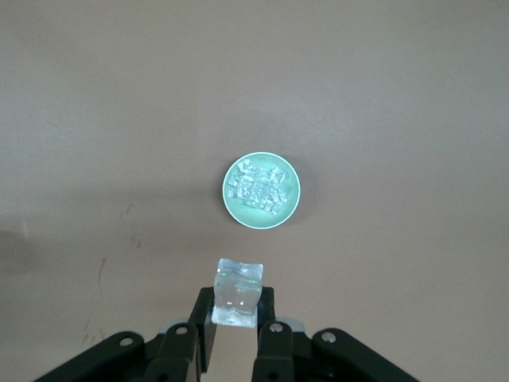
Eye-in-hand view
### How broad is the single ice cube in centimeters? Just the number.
2.2

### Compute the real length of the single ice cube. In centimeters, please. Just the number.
3.2

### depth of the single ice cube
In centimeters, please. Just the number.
14.2

